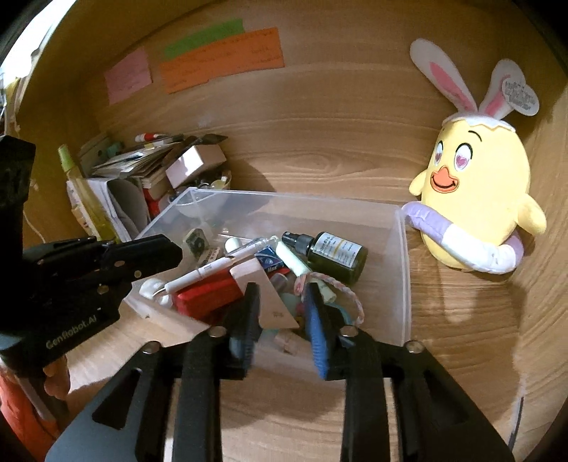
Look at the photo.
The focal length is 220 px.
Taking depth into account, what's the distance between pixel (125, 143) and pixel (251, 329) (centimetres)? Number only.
50.2
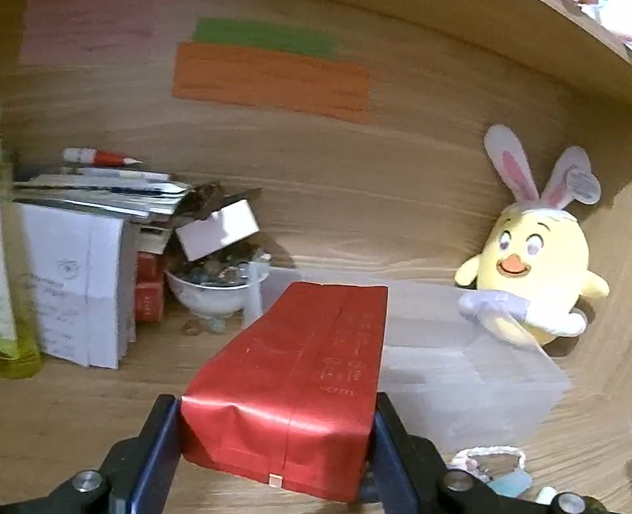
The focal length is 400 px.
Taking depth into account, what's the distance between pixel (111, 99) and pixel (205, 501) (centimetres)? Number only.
37.9
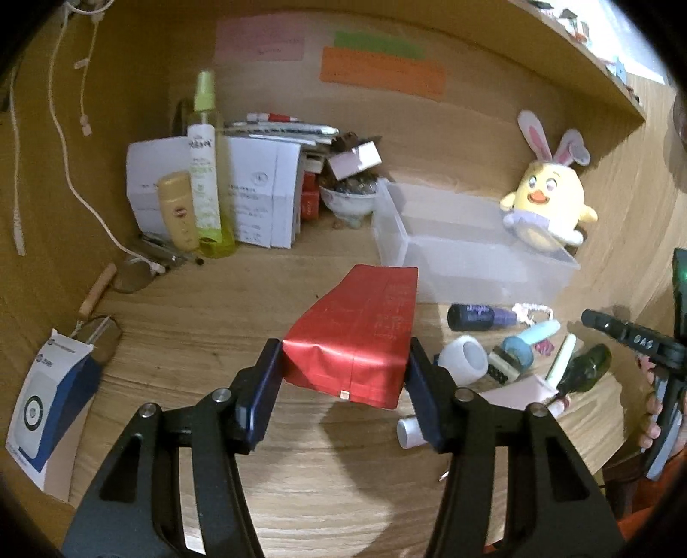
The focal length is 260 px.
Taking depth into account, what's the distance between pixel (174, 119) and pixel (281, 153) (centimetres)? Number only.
24.2
